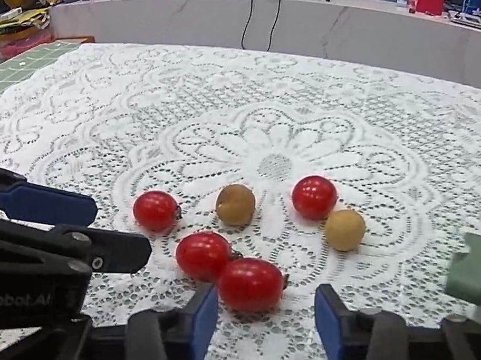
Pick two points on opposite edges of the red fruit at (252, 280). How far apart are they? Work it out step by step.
True span ≈ 2.8 cm
Edge pixels: (252, 259), (252, 311)
Span in pixels = 311 - 259 = 52 px
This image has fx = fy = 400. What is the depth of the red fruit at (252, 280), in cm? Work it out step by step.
Depth = focal length * true span / span in pixels = 400 * 2.8 / 52 = 21.5 cm
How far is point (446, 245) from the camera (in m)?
0.25
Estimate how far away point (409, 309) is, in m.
0.21
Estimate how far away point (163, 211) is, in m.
0.25
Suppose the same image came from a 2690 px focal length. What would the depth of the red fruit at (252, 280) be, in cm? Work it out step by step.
Depth = focal length * true span / span in pixels = 2690 * 2.8 / 52 = 144.8 cm
